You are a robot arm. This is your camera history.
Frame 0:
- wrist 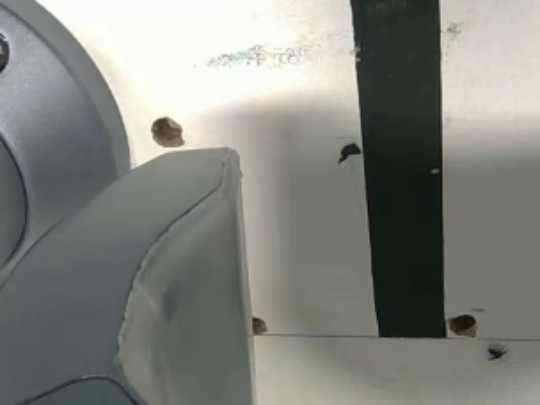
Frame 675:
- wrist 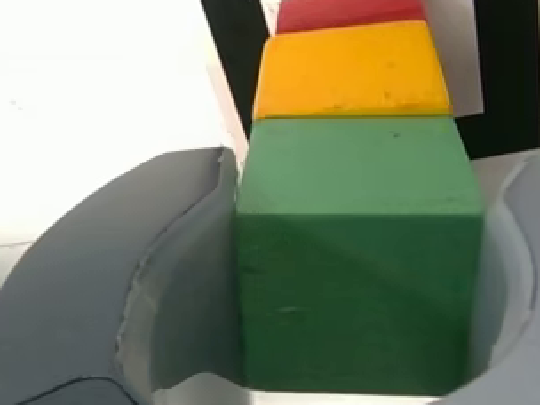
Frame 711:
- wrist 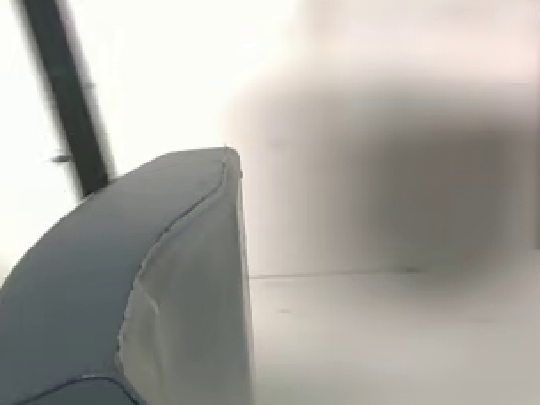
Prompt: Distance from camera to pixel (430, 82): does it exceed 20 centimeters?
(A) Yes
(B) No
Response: (A)

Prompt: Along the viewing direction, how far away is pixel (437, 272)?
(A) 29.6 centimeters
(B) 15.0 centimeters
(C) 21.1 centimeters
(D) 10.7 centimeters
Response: (A)

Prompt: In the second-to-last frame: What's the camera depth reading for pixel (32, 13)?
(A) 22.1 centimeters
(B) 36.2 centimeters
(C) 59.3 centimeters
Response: (A)

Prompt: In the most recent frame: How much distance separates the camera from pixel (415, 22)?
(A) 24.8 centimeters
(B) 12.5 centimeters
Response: (A)

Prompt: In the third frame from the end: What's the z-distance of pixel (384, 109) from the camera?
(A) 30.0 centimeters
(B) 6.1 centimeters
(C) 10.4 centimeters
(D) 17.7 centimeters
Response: (D)

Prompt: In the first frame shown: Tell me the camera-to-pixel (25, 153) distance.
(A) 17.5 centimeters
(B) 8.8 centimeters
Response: (A)

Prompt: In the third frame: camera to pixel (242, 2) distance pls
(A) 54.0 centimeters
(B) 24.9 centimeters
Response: (B)

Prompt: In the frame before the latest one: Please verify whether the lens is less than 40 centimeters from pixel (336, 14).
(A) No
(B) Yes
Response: (B)

